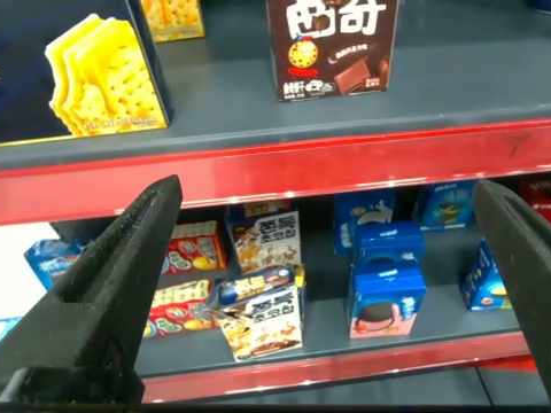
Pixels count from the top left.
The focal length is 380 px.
**How far from the camera would you say point (x=408, y=249) is? A rough figure will do. Tell me briefly.**
Roughly 22 in.

**camera to point (x=540, y=254) distance pls
A rough figure will do. Tell me briefly.**
The depth is 3 in.

**what is distance between point (x=80, y=227) and point (x=237, y=108)
A rough figure will do. Tell me briefly.**
Around 17 in.

**Which is farther away in this picture, point (x=60, y=333) or point (x=80, y=227)? Tell me briefly.**
It's point (x=80, y=227).

